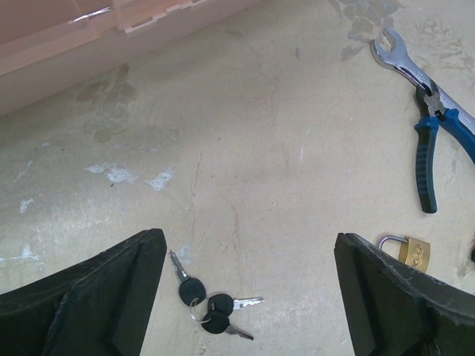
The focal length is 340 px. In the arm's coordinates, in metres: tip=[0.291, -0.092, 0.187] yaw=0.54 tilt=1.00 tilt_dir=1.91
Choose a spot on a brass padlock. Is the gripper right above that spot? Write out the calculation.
Brass padlock: at (411, 251)
Where the gripper would land: (200, 232)
Offset right in the picture ≈ 0.229 m
Offset up in the picture ≈ -0.022 m
Picture right, in the arm's axes = (cos(yaw), sin(yaw)) = (cos(0.54), sin(0.54)) = (0.858, 0.514)
Picture up, in the arm's axes = (-sin(yaw), cos(yaw)) = (-0.514, 0.858)
Move = offset right × picture right + offset up × picture up = 0.229 × (0.858, 0.514) + (-0.022) × (-0.514, 0.858) = (0.208, 0.099) m
Goal = tip + move = (0.291, -0.092) + (0.208, 0.099) = (0.499, 0.007) m
Length of the move = √(0.208² + 0.099²) = 0.230 m
Lined up (within 0.02 m)? 0.230 ≥ 0.02, so no
